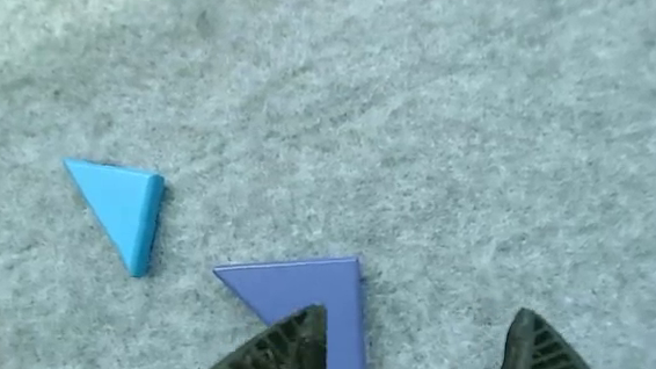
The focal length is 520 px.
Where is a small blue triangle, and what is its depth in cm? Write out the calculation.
Location: (123, 195)
Edge pixels: (99, 220), (163, 181)
Span in pixels = √((163 - 99)² + (220 - 181)²) = 75 px
Real span ≈ 2.4 cm
Depth = focal length · real span / span in pixels = 520 · 2.4 / 75 = 16.6 cm
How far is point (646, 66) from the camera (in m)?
0.169
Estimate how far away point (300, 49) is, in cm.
18.3
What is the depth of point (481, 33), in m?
0.177
